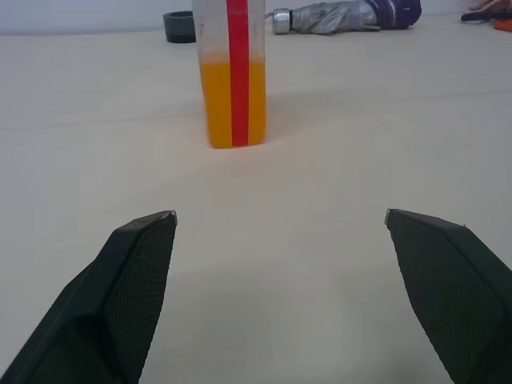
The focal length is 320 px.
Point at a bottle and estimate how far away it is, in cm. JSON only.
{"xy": [230, 26], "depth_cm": 17.4}
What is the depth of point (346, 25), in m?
0.498
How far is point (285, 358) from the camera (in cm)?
10.5
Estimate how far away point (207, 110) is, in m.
0.201
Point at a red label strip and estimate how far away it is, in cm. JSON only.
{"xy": [237, 66], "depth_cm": 18.6}
